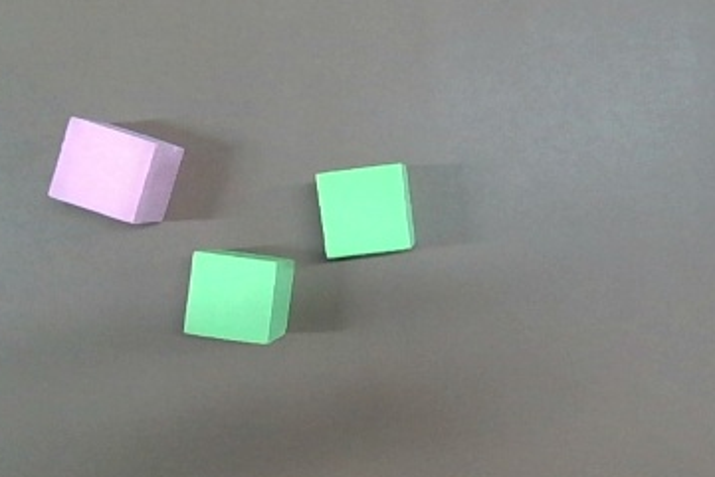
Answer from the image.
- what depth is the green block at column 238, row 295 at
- approximately 535 millimeters
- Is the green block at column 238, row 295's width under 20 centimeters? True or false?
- true
